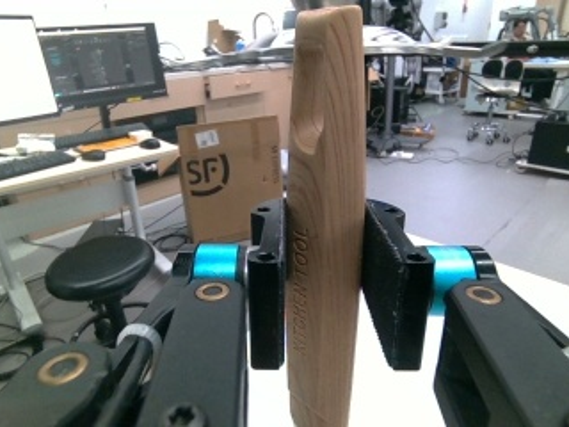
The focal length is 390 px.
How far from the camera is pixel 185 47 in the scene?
300.2 cm

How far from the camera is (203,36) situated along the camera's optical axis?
3105 millimetres

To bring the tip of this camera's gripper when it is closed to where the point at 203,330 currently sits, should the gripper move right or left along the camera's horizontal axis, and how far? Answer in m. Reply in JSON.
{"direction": "left", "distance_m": 0.023}

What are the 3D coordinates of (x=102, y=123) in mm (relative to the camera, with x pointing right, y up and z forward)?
(-892, 440, 1887)

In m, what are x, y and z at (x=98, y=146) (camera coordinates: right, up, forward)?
(-0.770, 0.276, 1.599)

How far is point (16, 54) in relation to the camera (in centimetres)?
128.2

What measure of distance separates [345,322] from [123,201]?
6.474 feet

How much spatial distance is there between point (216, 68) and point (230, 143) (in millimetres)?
1258

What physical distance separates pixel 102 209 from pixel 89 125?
48.1 cm

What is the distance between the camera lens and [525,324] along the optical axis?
0.062 metres

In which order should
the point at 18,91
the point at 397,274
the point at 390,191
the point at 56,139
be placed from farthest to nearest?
the point at 390,191 → the point at 56,139 → the point at 18,91 → the point at 397,274

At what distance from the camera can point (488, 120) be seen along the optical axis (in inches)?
168.54

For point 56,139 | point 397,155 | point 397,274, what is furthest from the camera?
point 397,155

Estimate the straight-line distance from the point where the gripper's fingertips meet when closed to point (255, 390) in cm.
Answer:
41.9

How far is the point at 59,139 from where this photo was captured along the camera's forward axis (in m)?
1.647

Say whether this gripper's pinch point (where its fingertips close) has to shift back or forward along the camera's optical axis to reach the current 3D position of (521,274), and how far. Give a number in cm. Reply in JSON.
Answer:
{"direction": "forward", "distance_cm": 56.7}

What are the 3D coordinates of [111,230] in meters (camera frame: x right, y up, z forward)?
(-0.993, -0.097, 2.212)

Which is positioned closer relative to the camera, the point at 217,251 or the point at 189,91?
the point at 217,251

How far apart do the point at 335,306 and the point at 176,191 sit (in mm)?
2806

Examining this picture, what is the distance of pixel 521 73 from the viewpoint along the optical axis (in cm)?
376.6

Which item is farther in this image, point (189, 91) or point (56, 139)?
point (189, 91)

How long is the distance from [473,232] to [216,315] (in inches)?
93.19

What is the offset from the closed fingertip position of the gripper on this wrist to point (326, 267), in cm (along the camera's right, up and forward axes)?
(0.0, -0.6, -1.9)

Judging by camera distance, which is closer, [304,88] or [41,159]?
[304,88]

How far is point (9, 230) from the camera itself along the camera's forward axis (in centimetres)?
163.2

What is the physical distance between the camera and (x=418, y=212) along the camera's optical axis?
2.415 m

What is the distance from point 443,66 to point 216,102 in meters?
3.899
